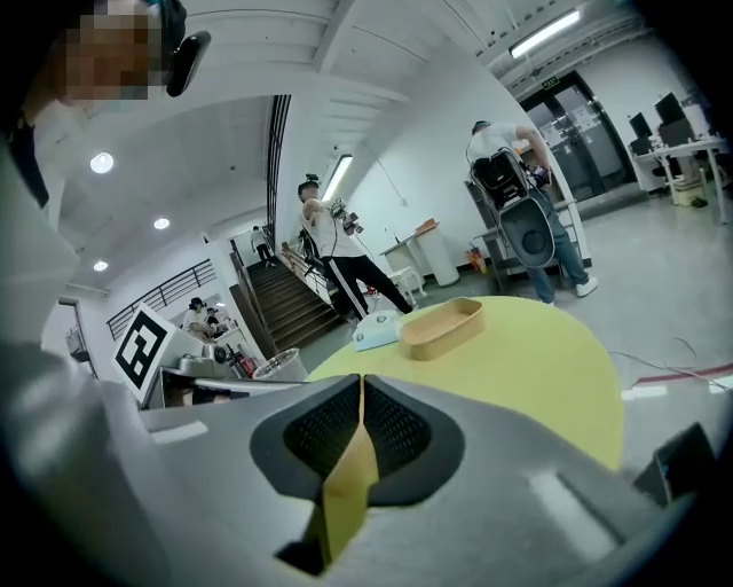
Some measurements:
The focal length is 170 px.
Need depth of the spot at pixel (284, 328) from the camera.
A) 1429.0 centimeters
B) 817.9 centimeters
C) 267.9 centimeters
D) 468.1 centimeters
C)
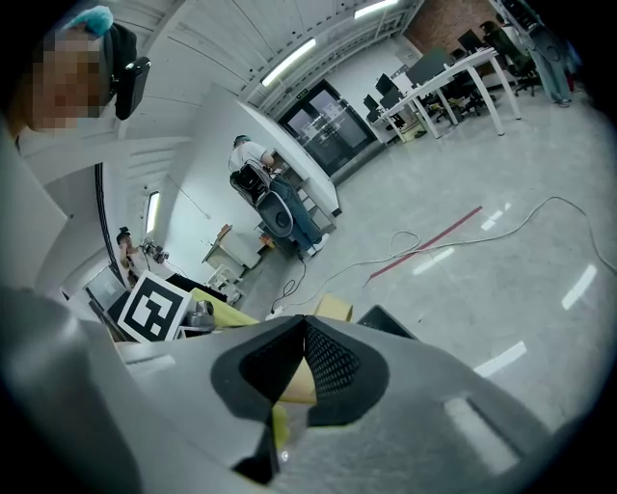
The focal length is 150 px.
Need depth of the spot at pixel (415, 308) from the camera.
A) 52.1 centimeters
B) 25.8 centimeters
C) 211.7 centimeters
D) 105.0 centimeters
A)
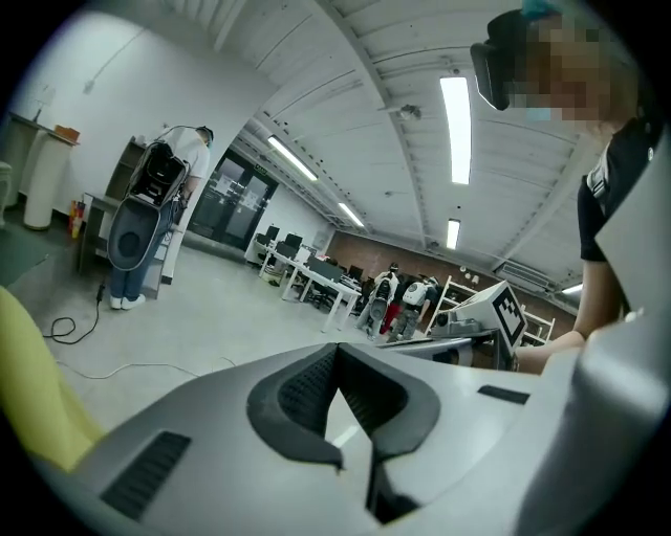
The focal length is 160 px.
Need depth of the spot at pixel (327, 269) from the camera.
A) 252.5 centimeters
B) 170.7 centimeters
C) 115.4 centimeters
A)
